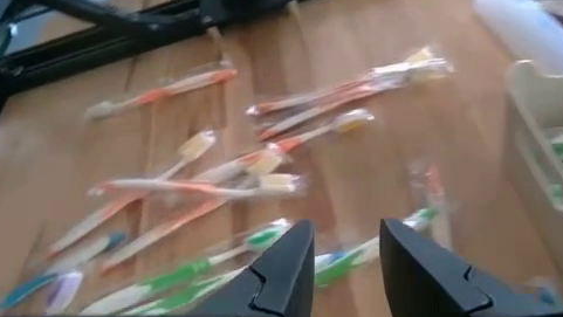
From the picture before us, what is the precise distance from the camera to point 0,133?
20.10 inches

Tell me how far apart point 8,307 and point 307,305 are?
0.358 m

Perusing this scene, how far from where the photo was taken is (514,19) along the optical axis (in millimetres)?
314

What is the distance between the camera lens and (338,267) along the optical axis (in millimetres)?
268

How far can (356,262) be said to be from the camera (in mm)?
268

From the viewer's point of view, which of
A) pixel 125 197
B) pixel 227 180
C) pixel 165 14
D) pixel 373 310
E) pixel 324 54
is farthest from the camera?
pixel 165 14

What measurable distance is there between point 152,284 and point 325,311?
141mm

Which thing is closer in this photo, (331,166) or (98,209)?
(331,166)

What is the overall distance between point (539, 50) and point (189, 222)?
32.5cm

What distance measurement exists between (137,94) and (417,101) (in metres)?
0.326

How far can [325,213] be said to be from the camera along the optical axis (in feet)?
0.993

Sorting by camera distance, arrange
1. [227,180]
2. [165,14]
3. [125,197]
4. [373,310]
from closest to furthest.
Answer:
1. [373,310]
2. [227,180]
3. [125,197]
4. [165,14]

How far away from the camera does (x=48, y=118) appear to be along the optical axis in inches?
19.62

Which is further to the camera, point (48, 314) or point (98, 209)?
point (98, 209)

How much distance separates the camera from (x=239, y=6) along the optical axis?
1.577ft

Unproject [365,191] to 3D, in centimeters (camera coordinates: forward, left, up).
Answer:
(30.4, -6.9, -2.7)

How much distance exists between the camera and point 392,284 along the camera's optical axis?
0.089 m

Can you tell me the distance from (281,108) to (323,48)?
0.310 ft

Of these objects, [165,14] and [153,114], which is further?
[165,14]

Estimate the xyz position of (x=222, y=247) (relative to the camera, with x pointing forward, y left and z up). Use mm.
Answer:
(311, 47, -72)

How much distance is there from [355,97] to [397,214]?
0.426 feet

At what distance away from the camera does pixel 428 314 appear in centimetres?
6.9

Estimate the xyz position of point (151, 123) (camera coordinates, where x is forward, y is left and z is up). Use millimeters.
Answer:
(434, 142, 38)
